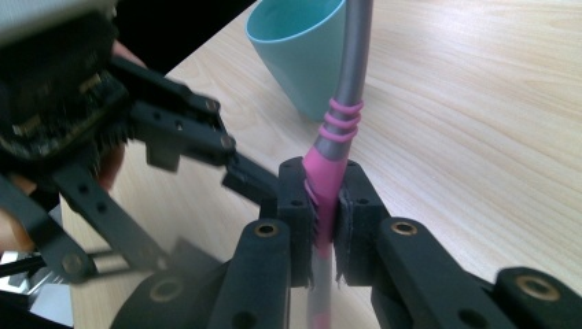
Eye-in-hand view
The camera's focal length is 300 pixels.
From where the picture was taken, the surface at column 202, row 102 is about 15 cm away.
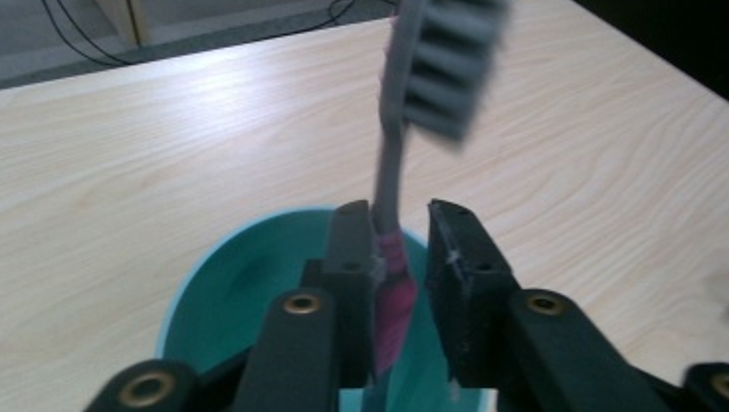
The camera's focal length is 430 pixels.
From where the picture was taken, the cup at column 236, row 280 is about 14 cm away.
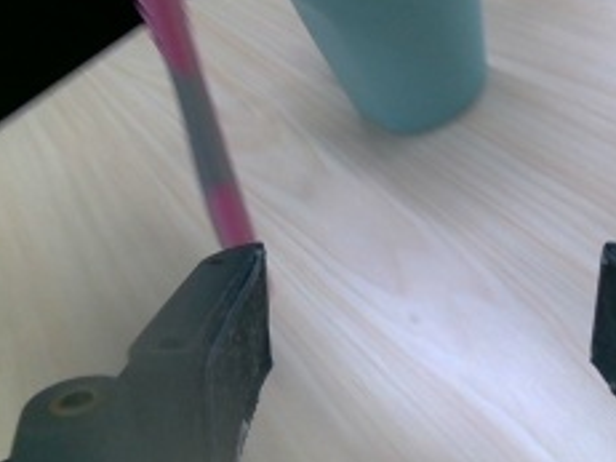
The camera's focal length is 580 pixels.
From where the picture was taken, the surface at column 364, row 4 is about 23 cm away.
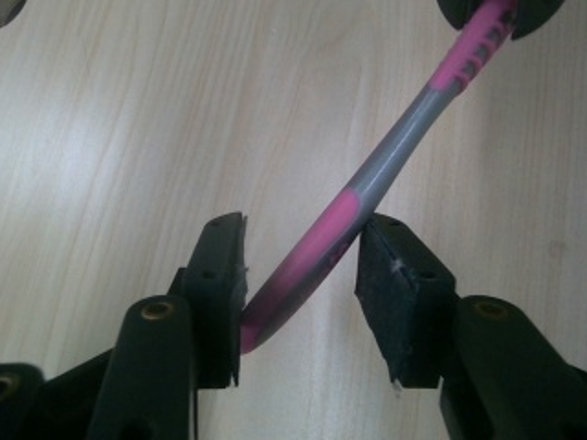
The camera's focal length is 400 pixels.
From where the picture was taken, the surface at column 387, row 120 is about 18 cm away.
